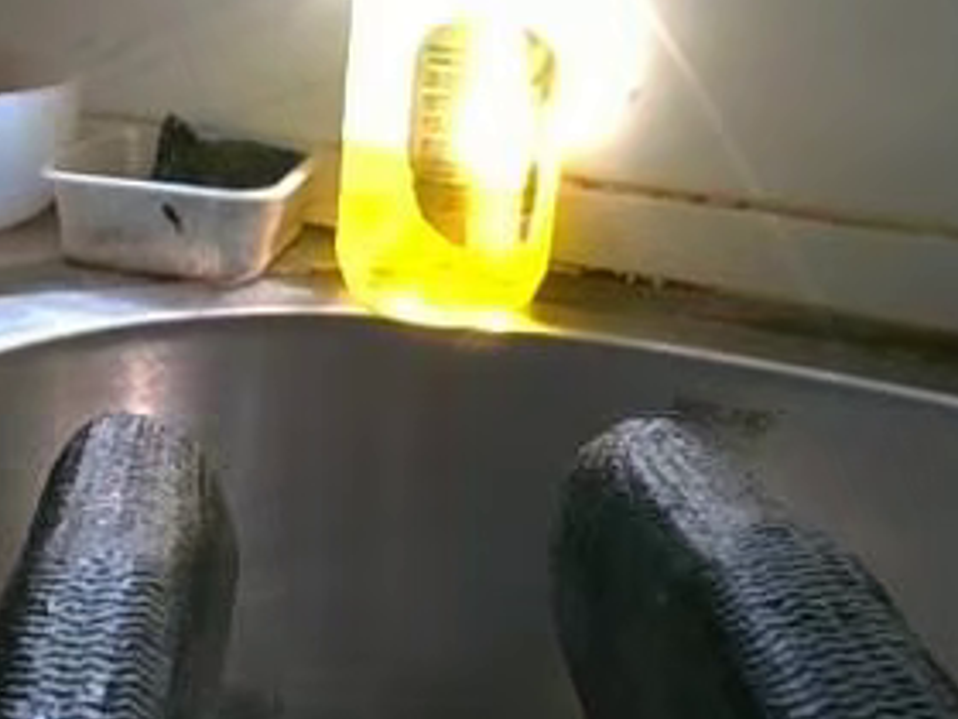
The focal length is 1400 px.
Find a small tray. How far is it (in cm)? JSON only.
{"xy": [141, 224], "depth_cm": 47.2}
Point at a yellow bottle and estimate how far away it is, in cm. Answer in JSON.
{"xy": [446, 231], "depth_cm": 44.5}
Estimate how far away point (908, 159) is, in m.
0.452
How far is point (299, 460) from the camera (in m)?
0.463
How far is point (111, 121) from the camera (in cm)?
54.7
